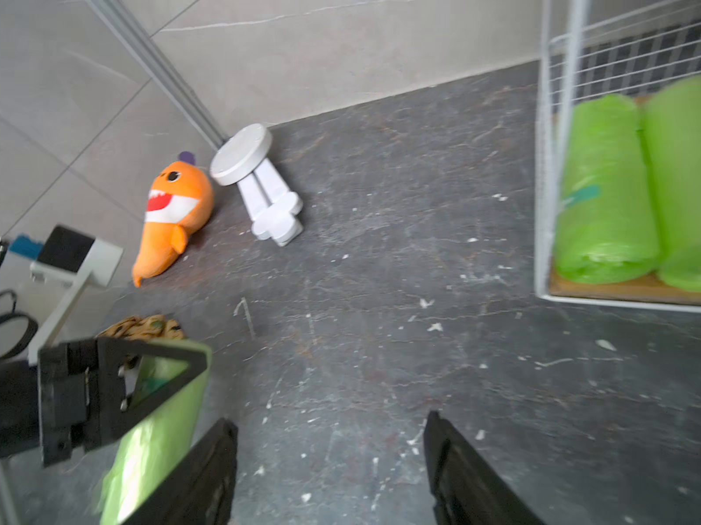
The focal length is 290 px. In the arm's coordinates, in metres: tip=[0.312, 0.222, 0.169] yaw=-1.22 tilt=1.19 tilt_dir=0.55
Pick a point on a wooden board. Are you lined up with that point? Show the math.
Wooden board: pixel (645, 288)
Where the gripper would land, going straight down: (437, 477)
Offset right in the image ≈ 0.158 m
Offset up in the image ≈ 0.090 m
Image right, in the arm's axes = (cos(yaw), sin(yaw)) = (cos(-1.22), sin(-1.22)) = (0.344, -0.939)
Image up, in the arm's axes = (-sin(yaw), cos(yaw)) = (0.939, 0.344)
Move = offset right · image right + offset up · image up = 0.158 · (0.344, -0.939) + 0.090 · (0.939, 0.344) = (0.139, -0.117) m
Goal = tip + move = (0.312, 0.222) + (0.139, -0.117) = (0.451, 0.105) m
Distance to move = √(0.139² + (-0.117)²) = 0.182 m
Lined up (within 0.02 m)? 0.182 ≥ 0.02, so no
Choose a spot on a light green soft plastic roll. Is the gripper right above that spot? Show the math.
Light green soft plastic roll: pixel (607, 234)
Where the gripper would land, going straight down: (437, 477)
Offset right in the image ≈ 0.137 m
Offset up in the image ≈ 0.106 m
Image right, in the arm's axes = (cos(yaw), sin(yaw)) = (cos(-1.22), sin(-1.22)) = (0.344, -0.939)
Image up, in the arm's axes = (-sin(yaw), cos(yaw)) = (0.939, 0.344)
Move = offset right · image right + offset up · image up = 0.137 · (0.344, -0.939) + 0.106 · (0.939, 0.344) = (0.147, -0.092) m
Goal = tip + move = (0.312, 0.222) + (0.147, -0.092) = (0.459, 0.130) m
Distance to move = √(0.147² + (-0.092)²) = 0.173 m
Lined up (within 0.02 m)? 0.173 ≥ 0.02, so no
